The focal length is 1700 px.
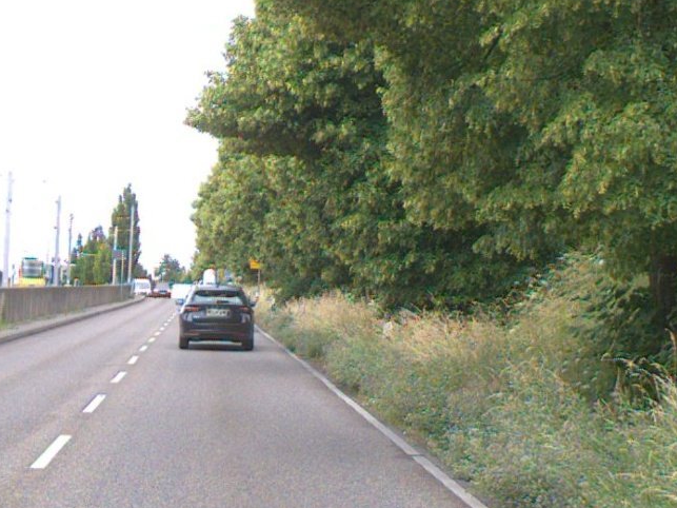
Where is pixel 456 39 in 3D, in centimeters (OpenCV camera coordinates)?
(121, -212, 1777)

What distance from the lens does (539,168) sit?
52.9 feet

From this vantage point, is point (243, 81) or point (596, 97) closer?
point (596, 97)

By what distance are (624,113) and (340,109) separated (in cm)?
1646

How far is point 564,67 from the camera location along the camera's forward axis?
15.5 metres

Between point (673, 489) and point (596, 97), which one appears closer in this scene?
point (673, 489)

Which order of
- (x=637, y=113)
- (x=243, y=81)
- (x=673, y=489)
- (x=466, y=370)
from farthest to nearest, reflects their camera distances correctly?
1. (x=243, y=81)
2. (x=466, y=370)
3. (x=637, y=113)
4. (x=673, y=489)

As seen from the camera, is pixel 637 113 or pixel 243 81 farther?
pixel 243 81

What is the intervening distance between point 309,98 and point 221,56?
1.85 meters

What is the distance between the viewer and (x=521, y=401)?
13.3 metres

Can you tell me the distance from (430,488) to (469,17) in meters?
4.96

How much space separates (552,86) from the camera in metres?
15.4

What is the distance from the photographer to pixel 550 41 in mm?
14453

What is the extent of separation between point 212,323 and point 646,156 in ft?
82.4

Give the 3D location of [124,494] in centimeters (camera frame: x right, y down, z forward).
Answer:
(-156, 167, 1227)

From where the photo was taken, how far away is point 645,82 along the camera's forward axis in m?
14.3

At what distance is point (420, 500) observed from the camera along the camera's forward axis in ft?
40.8

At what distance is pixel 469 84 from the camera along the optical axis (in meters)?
16.3

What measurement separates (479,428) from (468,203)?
507 centimetres

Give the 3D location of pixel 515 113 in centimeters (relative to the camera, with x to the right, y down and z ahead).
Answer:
(166, -126, 1608)

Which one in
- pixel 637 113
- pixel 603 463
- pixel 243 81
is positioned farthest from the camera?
pixel 243 81

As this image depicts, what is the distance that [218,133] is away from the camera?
30.8 meters

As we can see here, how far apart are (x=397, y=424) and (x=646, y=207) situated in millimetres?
6059
